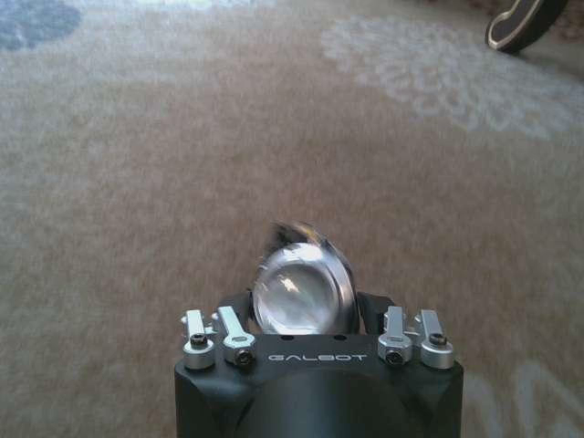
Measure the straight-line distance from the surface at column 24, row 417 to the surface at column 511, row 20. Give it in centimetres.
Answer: 83.4
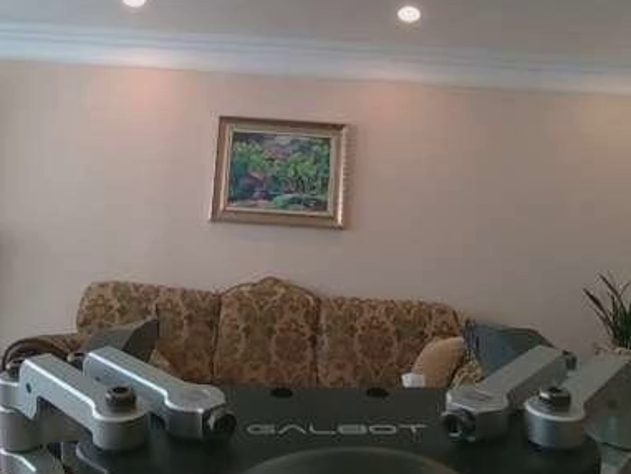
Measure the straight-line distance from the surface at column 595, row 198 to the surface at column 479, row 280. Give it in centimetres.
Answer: 87.9
